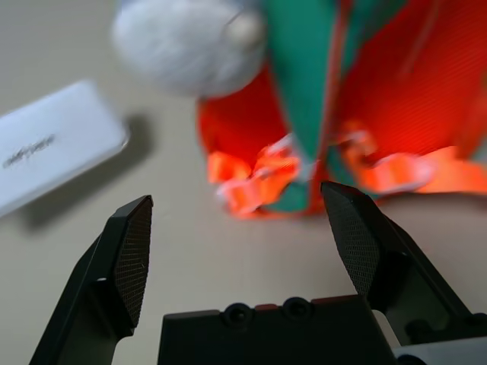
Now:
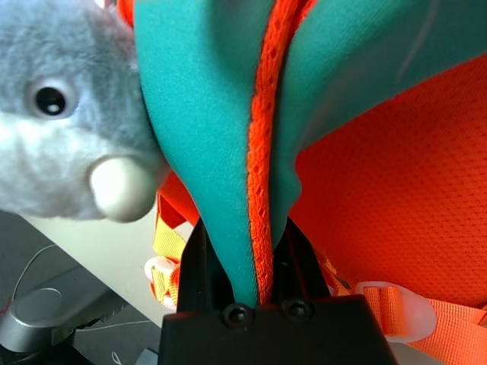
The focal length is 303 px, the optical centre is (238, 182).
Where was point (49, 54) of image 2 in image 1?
out of view
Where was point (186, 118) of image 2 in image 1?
out of view
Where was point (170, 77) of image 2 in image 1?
out of view
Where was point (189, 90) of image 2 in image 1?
out of view
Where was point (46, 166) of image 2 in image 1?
out of view
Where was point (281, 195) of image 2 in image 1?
moved
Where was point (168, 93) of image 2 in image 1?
out of view
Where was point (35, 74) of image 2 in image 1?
out of view
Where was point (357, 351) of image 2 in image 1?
on the gripper
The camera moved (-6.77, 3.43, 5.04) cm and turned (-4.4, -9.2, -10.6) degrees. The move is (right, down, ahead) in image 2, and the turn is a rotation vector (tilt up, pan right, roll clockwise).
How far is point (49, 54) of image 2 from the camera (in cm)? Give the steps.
In image 1: out of view, so can't triangulate
Depth by eye: about 6.4 cm
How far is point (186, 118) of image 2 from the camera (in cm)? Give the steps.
In image 1: out of view, so can't triangulate
Depth by eye: about 6.7 cm
